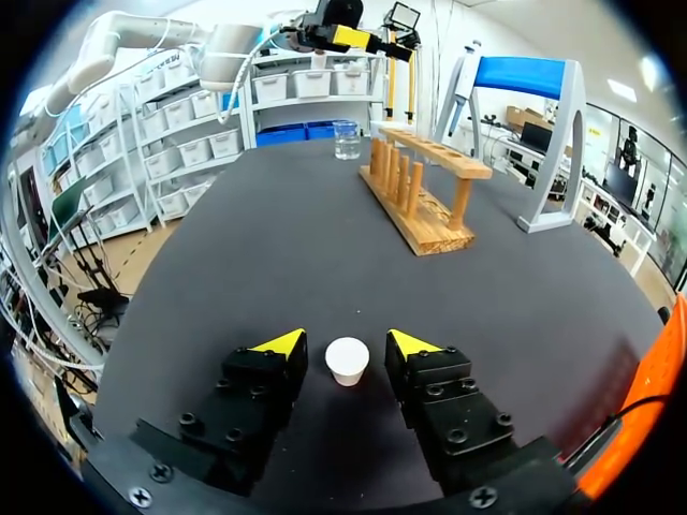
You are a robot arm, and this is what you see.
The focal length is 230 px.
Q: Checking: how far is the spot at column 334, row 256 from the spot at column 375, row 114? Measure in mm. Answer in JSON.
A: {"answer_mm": 2351}
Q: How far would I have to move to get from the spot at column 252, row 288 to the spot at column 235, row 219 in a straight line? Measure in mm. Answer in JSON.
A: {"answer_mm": 137}
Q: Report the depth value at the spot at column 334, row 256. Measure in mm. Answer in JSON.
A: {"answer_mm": 204}
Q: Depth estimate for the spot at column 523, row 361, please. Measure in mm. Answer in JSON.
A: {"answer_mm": 107}
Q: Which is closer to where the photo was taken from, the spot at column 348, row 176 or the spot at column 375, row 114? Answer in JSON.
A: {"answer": "spot at column 348, row 176"}
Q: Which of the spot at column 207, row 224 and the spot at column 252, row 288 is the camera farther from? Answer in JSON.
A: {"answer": "spot at column 207, row 224"}
